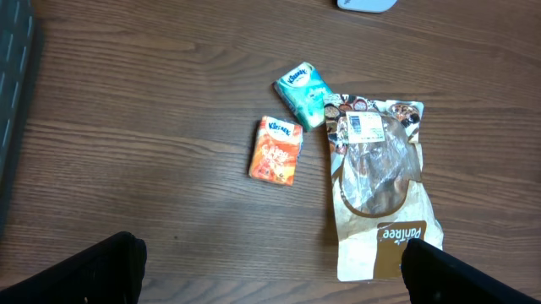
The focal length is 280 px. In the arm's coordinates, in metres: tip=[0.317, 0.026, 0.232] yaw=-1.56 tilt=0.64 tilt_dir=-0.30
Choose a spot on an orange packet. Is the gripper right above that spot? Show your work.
Orange packet: pixel (279, 142)
Where the gripper would land: (225, 210)
Gap right in the picture ≈ 0.056 m
Gap up in the picture ≈ 0.080 m
Picture right, in the arm's axes = (cos(yaw), sin(yaw)) = (cos(-1.56), sin(-1.56)) = (0.011, -1.000)
Picture up, in the arm's axes = (-sin(yaw), cos(yaw)) = (1.000, 0.011)
Move = gap right × picture right + gap up × picture up = 0.056 × (0.011, -1.000) + 0.080 × (1.000, 0.011) = (0.081, -0.055) m
Target = tip + move = (0.317, 0.026) + (0.081, -0.055) = (0.398, -0.029) m
Length of the move = √(0.081² + (-0.055)²) = 0.098 m
Lined up (within 0.02 m)? 0.098 ≥ 0.02, so no
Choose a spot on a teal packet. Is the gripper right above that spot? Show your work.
Teal packet: pixel (301, 88)
Where the gripper would land: (225, 210)
Gap right in the picture ≈ 0.085 m
Gap up in the picture ≈ 0.150 m
Picture right, in the arm's axes = (cos(yaw), sin(yaw)) = (cos(-1.56), sin(-1.56)) = (0.011, -1.000)
Picture up, in the arm's axes = (-sin(yaw), cos(yaw)) = (1.000, 0.011)
Move = gap right × picture right + gap up × picture up = 0.085 × (0.011, -1.000) + 0.150 × (1.000, 0.011) = (0.151, -0.083) m
Target = tip + move = (0.317, 0.026) + (0.151, -0.083) = (0.468, -0.057) m
Length of the move = √(0.151² + (-0.083)²) = 0.172 m
Lined up (within 0.02 m)? 0.172 ≥ 0.02, so no
